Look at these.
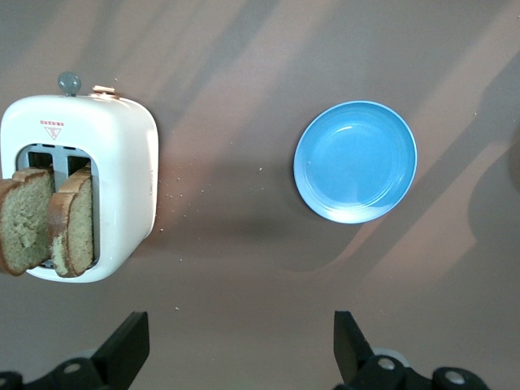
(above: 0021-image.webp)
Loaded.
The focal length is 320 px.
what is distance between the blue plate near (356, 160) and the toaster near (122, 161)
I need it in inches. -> The blue plate near (356, 160) and the toaster near (122, 161) sit about 14.0 inches from each other.
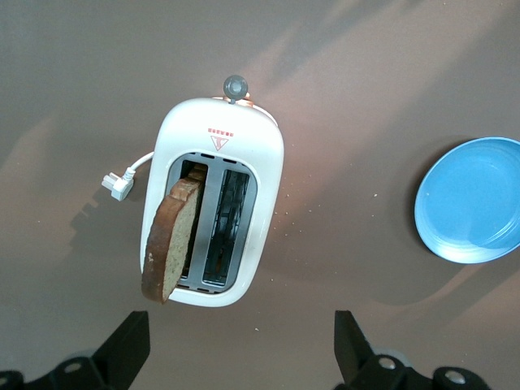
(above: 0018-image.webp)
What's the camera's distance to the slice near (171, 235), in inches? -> In this image, the depth of the slice near (171, 235) is roughly 10.0 inches.
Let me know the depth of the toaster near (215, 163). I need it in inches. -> Relative to the camera, the toaster near (215, 163) sits at a depth of 12.1 inches.
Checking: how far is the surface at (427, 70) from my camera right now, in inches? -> From the lens, the surface at (427, 70) is about 17.2 inches away.
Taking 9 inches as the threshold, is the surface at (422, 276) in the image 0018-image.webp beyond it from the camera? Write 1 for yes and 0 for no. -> 1
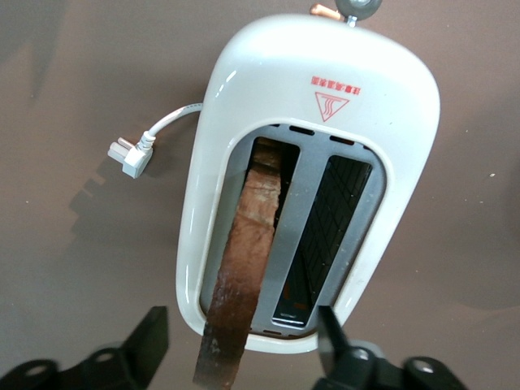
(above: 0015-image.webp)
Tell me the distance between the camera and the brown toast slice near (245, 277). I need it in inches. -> The camera is separated from the brown toast slice near (245, 277) by 4.9 inches.
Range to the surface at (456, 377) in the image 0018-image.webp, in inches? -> The camera sees the surface at (456, 377) in the image 0018-image.webp at a depth of 3.7 inches.
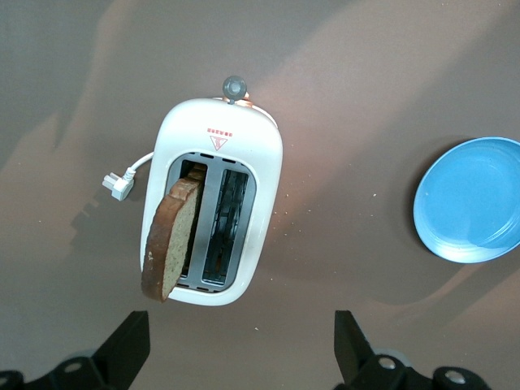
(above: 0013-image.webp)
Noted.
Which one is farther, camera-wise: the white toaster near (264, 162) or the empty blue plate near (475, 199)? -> Depth comparison of the white toaster near (264, 162) and the empty blue plate near (475, 199): the farther is the empty blue plate.
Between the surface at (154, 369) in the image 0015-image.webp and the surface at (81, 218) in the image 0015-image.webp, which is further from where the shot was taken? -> Of the surface at (81, 218) in the image 0015-image.webp and the surface at (154, 369) in the image 0015-image.webp, the one with the larger depth is the surface at (81, 218) in the image 0015-image.webp.
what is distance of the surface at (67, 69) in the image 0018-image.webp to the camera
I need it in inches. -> The distance from the camera to the surface at (67, 69) in the image 0018-image.webp is 16.7 inches.
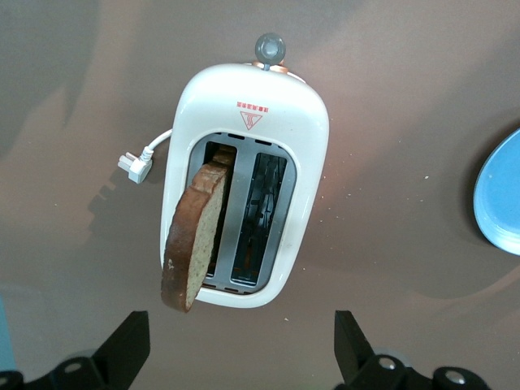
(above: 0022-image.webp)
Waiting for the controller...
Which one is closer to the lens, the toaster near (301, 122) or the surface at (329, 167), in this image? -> Comparing the toaster near (301, 122) with the surface at (329, 167), the nearer to the camera is the toaster near (301, 122).
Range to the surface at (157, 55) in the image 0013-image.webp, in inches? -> The estimated depth of the surface at (157, 55) in the image 0013-image.webp from the camera is 16.8 inches.
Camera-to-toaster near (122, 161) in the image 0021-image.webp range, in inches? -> The toaster near (122, 161) in the image 0021-image.webp sits 14.2 inches from the camera.
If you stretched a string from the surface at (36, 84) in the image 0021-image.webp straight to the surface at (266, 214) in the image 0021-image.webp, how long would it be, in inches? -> The real-world distance between the surface at (36, 84) in the image 0021-image.webp and the surface at (266, 214) in the image 0021-image.webp is approximately 16.0 inches.
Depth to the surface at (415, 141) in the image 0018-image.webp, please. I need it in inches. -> Relative to the camera, the surface at (415, 141) in the image 0018-image.webp sits at a depth of 18.3 inches.
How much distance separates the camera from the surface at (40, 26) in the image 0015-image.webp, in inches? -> The distance from the camera to the surface at (40, 26) in the image 0015-image.webp is 11.0 inches.
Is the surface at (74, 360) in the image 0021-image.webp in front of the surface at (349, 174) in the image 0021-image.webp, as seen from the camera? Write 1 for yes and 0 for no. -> 1
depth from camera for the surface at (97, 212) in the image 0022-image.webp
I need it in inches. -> The surface at (97, 212) in the image 0022-image.webp is at a depth of 18.0 inches.
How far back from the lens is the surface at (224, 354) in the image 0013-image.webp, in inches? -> From the look of it, the surface at (224, 354) in the image 0013-image.webp is 22.3 inches from the camera.
